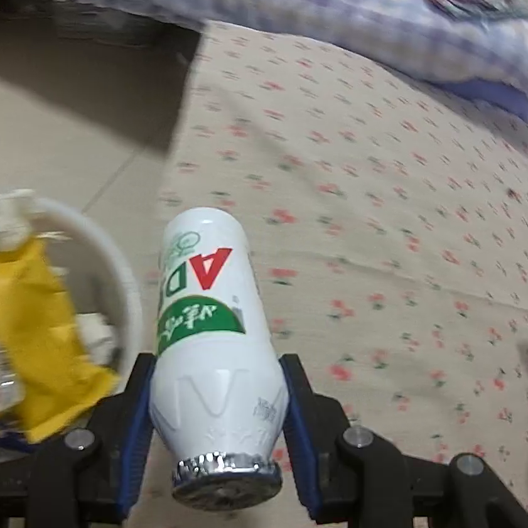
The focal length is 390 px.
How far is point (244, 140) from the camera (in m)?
0.294
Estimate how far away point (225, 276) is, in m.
0.114
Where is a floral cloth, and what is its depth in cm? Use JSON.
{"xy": [412, 224], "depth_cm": 28.2}
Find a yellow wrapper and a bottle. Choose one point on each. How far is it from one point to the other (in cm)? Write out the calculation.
Yellow wrapper: at (24, 303), depth ≈ 22.2 cm
Bottle: at (220, 391), depth ≈ 8.5 cm
Offset across the image ≈ 12.2 cm
Depth offset = 22.2 − 8.5 = 13.7 cm
Straight-line distance = √(offset across the image² + depth offset²) = √(12.2² + 13.7²) = 18.3 cm
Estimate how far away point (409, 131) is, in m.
0.345
